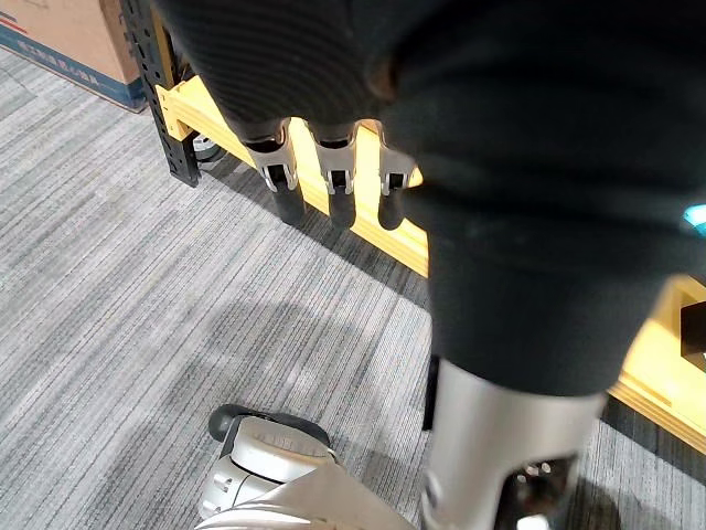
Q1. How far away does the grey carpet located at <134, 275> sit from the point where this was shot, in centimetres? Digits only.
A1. 56.3

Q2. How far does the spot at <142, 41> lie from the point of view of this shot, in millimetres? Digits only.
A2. 448

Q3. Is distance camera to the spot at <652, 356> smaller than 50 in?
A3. yep

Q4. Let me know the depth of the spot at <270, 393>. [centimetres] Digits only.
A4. 54.8

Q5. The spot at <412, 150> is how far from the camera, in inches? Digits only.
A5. 2.5

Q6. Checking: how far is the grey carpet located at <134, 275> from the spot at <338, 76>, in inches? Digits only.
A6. 24.7

